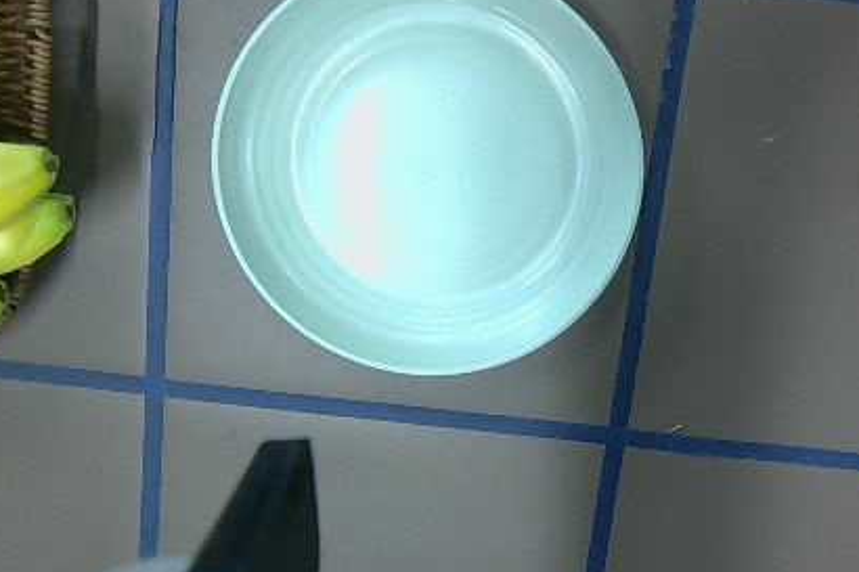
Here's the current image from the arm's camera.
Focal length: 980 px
(1) remaining gripper advance to the plate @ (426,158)?
Solution: The approach depth from the fingertips to the plate is about 0.310 m.
(2) For a straight-on approach to the plate, what lateral and vertical repositioning does the gripper need first?
Solution: Along its own axes, the gripper should go toward the plate by 0.071 m left and 0.004 m up.
